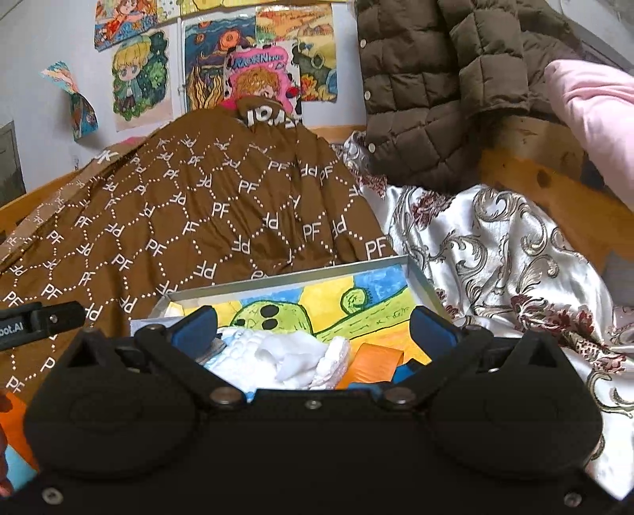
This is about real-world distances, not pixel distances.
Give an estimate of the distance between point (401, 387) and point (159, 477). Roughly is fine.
About 0.05 meters, straight-line.
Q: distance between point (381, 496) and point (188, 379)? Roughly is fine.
0.05 meters or so.
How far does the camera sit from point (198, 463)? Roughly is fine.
Somewhere near 0.04 meters.
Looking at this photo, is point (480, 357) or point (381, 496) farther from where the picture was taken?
My answer is point (480, 357).
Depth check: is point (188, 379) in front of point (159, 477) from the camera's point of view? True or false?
False.
